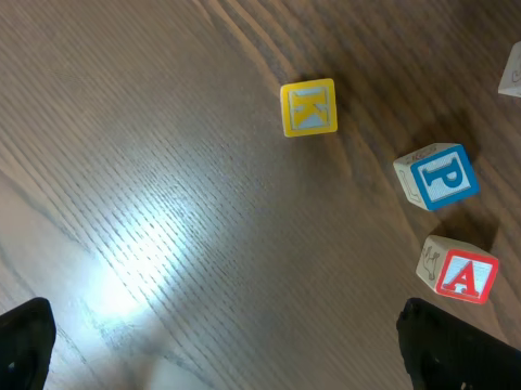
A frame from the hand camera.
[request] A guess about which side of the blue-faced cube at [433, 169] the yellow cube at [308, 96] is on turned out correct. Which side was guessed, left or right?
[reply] Left
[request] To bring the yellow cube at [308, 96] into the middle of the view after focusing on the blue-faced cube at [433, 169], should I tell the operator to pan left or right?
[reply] Left
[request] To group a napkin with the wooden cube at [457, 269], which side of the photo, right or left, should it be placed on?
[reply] Right
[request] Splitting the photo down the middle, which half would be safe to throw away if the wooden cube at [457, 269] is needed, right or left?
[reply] Left
